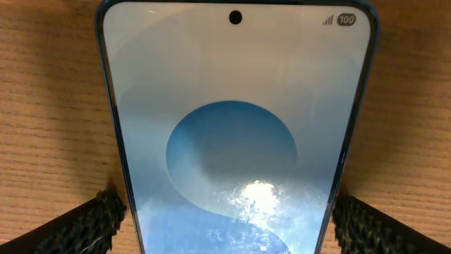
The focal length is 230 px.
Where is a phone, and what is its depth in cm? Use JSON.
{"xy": [237, 74], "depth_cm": 6.5}
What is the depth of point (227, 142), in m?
0.073
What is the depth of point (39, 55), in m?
0.070
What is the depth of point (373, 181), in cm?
9.0
